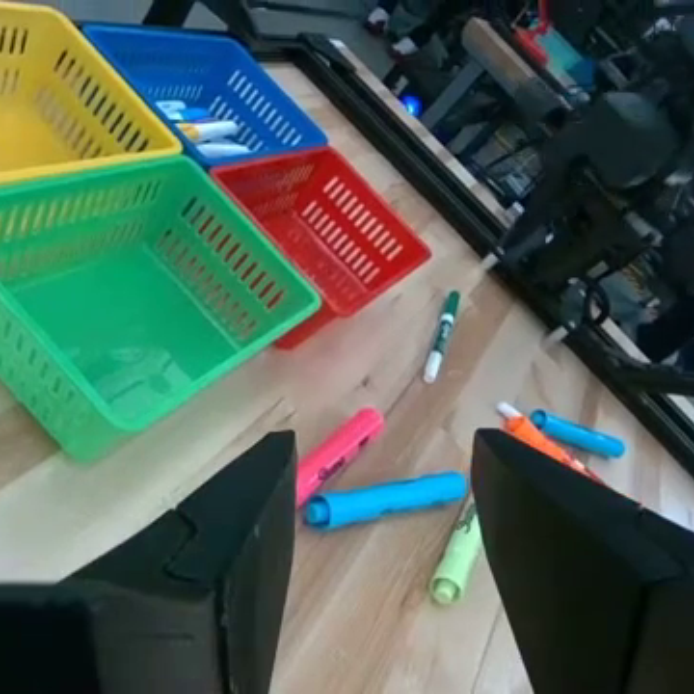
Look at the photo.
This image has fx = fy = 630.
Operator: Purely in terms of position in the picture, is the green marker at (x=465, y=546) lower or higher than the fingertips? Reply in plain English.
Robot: The green marker at (x=465, y=546) is lower in the picture.
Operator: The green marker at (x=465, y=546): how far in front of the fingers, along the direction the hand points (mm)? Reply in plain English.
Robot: About 199 millimetres.
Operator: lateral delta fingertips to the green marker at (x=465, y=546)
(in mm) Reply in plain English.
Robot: Best guess: 64 millimetres to the right.
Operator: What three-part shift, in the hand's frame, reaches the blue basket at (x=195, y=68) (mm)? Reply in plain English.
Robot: Shift 116 millimetres to the left, 97 millimetres up and 415 millimetres forward.
